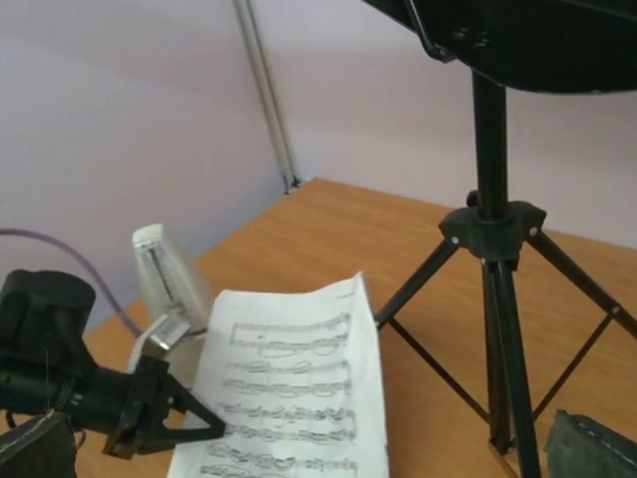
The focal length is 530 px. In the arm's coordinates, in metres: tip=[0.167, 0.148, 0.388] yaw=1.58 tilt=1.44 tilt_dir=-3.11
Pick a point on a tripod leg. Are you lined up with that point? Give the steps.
Tripod leg: pixel (547, 248)
Spot straight below the gripper: below the image
Offset right in the image ≈ 0.142 m
Offset up in the image ≈ 0.257 m
Image right, in the arm's axes = (cos(yaw), sin(yaw)) = (cos(1.58), sin(1.58)) = (-0.009, 1.000)
Image up, in the arm's axes = (-sin(yaw), cos(yaw)) = (-1.000, -0.009)
Move = offset right × image right + offset up × image up = 0.142 × (-0.009, 1.000) + 0.257 × (-1.000, -0.009) = (-0.258, 0.140) m
Goal = tip + move = (0.167, 0.148) + (-0.258, 0.140) = (-0.091, 0.288) m
Distance to move = √((-0.258)² + 0.140²) = 0.294 m
Lined up (within 0.02 m)? 0.294 ≥ 0.02, so no
